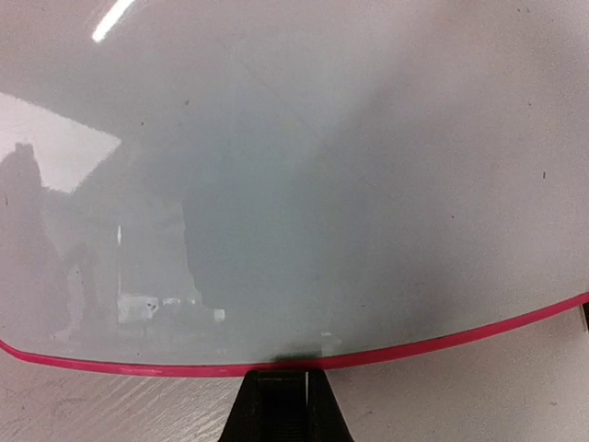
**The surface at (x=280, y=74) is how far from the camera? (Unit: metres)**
0.105 meters

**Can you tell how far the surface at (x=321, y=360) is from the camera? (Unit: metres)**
0.109 meters

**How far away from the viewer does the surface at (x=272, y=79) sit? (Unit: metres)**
0.106 meters

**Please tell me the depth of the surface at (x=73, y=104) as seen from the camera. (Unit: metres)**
0.106 meters

